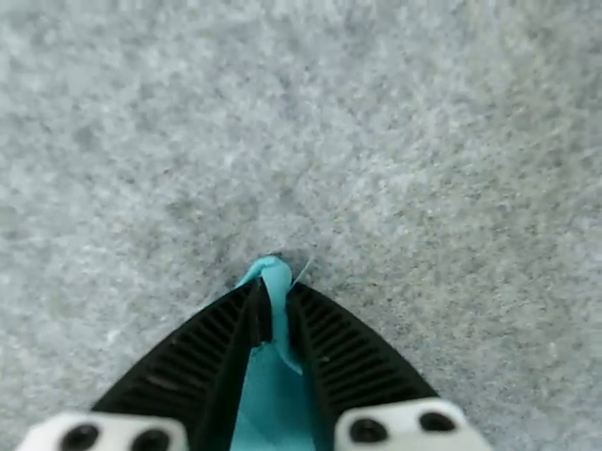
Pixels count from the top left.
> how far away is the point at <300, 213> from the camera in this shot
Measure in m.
I'd estimate 0.111m.
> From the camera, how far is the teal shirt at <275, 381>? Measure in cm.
About 12.3cm.
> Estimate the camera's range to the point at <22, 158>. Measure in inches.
About 4.0in from the camera.
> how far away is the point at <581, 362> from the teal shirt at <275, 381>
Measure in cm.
It comes to 9.7cm.
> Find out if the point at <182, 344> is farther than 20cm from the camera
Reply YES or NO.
NO
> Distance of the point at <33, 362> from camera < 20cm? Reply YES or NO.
YES
